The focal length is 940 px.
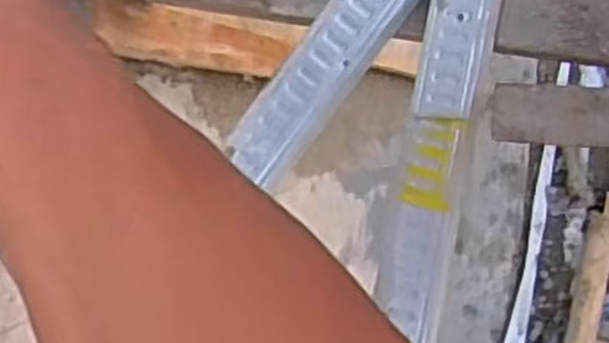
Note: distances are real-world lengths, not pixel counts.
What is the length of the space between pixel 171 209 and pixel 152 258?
0.050 feet

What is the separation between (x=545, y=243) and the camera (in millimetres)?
2261

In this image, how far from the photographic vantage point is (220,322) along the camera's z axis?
0.277 meters

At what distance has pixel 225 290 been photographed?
0.279 m

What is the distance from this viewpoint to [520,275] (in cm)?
229.5

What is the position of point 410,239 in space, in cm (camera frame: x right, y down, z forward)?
(5.8, 3.7, 51.1)

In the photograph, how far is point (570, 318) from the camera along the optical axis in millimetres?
2263

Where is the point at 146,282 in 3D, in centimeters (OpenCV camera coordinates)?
(-4.4, 3.2, 28.3)

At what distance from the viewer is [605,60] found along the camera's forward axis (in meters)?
0.500

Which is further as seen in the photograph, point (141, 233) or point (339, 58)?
point (339, 58)

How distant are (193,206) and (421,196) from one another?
0.238 m

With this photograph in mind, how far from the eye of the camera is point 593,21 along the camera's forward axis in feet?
1.640

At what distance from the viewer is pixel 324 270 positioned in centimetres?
29.5

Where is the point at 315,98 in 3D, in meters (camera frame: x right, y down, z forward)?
(0.006, -0.040, 0.519)

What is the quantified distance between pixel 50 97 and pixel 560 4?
30.7 cm

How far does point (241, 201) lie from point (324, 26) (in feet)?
0.760

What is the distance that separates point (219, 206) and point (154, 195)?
20 mm

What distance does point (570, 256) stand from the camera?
222.9 centimetres
